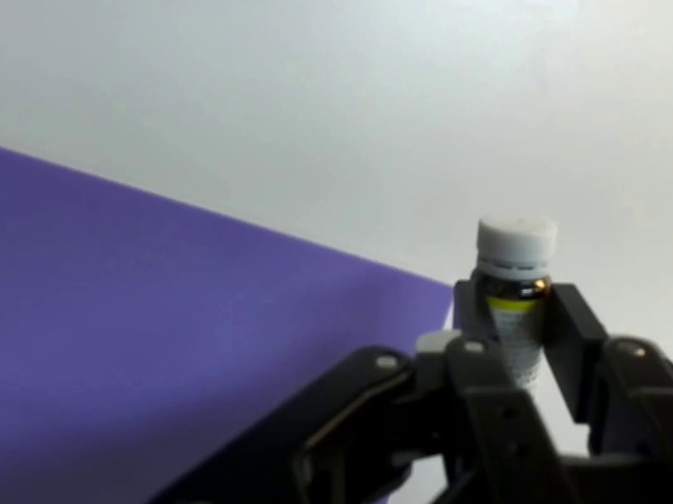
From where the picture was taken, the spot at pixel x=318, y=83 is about 23 cm away.
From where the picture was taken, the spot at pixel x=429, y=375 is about 12 cm away.
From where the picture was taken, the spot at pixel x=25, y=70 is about 22 cm away.
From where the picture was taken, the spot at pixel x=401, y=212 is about 24 cm away.
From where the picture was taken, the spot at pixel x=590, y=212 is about 25 cm away.
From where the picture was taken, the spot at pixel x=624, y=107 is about 25 cm away.
